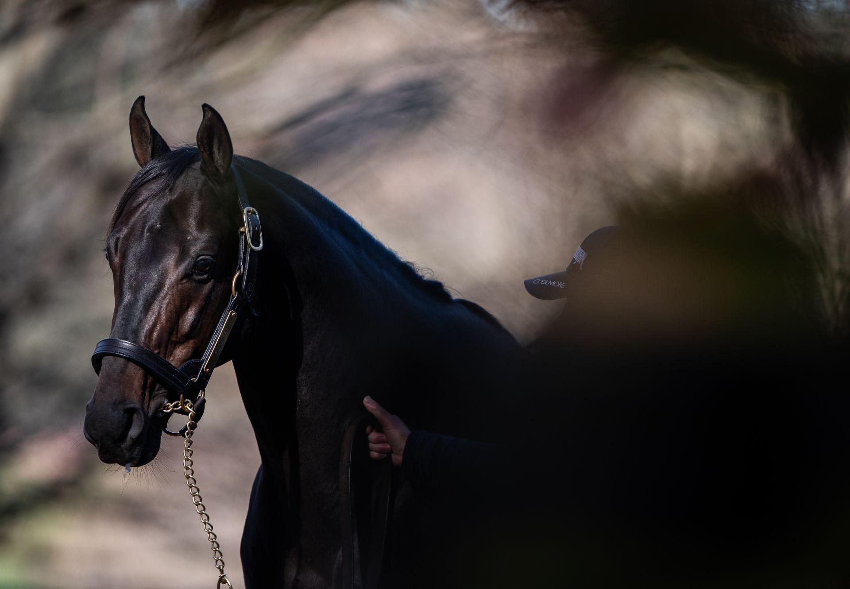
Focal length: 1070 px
**distance from camera to the baseball cap at pixel (580, 265)? Answer in feet. Roughly is fine. Leave out the unit.**
7

**Estimate the true distance between the horse at pixel (287, 348) and the baseball cap at pixel (580, 265). Answer in feet. Roughly is fine. Leave out the unit.**
2

